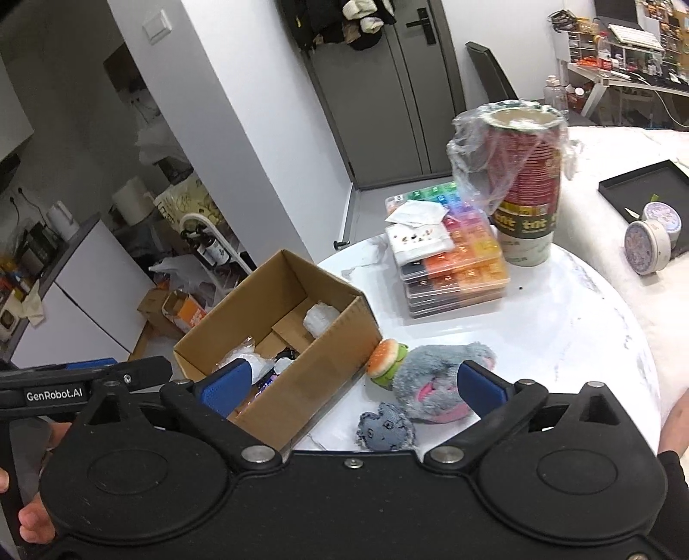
<question>What depth does the camera see pixel column 301, row 198 at?
1. 26.0 inches
2. 48.1 inches
3. 89.1 inches
4. 14.1 inches</question>
<answer>2.</answer>
<question>Guess how far pixel column 406, row 504 is from the lens.
1. 3.4 inches
2. 1.7 inches
3. 2.4 inches</question>
<answer>2.</answer>
<question>Find the depth of pixel column 376, row 448.
1. 11.4 inches
2. 6.2 inches</question>
<answer>1.</answer>
<question>Is pixel column 308, row 187 further back in the scene than pixel column 380, row 142?
1. Yes
2. No</question>
<answer>2.</answer>
<question>From the camera, how far is pixel column 499, row 355?
1. 13.0 inches
2. 19.3 inches</question>
<answer>1.</answer>
